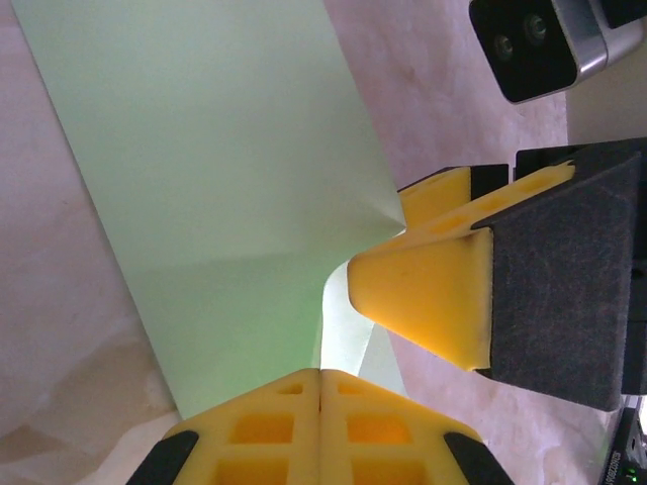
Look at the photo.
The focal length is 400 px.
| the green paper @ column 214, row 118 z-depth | 13.9 cm |
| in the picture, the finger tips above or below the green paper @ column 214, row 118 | below |
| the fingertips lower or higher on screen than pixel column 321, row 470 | higher |
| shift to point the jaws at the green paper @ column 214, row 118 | left by 3.7 cm, then up by 5.1 cm |
